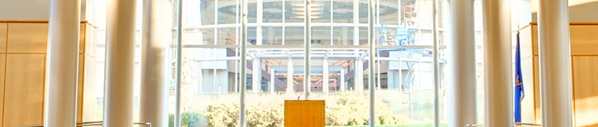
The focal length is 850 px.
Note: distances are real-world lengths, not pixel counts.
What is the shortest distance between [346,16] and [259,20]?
1.58 meters

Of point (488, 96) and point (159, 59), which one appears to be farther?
point (159, 59)

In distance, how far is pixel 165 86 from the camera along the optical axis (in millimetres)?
12496

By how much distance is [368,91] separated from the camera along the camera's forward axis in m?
15.3

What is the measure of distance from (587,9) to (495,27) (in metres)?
4.52

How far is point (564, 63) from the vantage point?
820 centimetres

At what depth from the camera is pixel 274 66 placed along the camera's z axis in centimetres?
1535

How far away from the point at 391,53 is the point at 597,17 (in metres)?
3.84

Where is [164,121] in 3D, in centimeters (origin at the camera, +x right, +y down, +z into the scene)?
(-196, 84, 1241)

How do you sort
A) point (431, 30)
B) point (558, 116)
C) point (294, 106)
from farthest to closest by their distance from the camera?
point (431, 30)
point (294, 106)
point (558, 116)

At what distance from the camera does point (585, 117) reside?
12.3 m

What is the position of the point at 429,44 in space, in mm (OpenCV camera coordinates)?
(2345, -349, 15136)

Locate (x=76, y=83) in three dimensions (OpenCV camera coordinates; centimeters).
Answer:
(-225, 20, 858)

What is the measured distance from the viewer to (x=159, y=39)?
40.1 feet

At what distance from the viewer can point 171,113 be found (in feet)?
50.2

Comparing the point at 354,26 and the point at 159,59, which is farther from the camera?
the point at 354,26

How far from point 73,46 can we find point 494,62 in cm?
429

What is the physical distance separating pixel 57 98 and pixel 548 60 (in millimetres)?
4853

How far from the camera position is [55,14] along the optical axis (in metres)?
8.49

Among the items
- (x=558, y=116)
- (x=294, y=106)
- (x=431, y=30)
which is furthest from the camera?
(x=431, y=30)

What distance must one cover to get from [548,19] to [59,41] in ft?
15.8

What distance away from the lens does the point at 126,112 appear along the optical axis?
8.96 meters

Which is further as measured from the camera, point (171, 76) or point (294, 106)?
point (171, 76)
